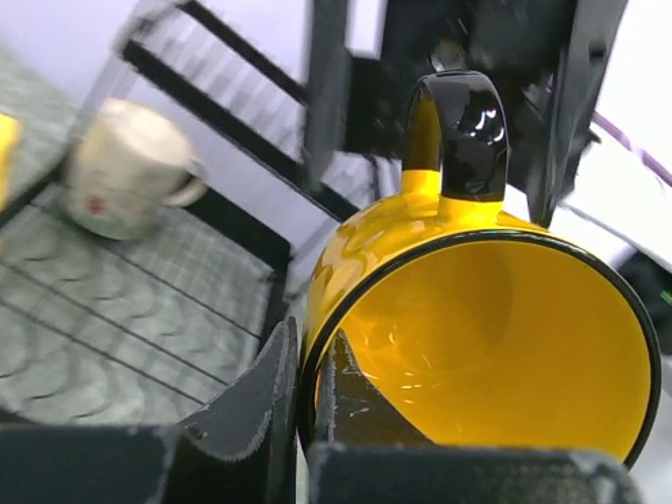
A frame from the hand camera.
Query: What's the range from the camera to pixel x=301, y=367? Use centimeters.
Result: About 11.2 cm.
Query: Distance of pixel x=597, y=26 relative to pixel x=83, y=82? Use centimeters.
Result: About 73.3 cm.
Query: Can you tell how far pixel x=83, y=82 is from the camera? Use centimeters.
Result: About 76.5 cm.
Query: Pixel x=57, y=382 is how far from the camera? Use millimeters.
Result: About 426 mm.
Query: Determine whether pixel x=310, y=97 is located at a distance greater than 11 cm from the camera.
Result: Yes.
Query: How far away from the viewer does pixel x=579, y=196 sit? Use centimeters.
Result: About 38.8 cm.
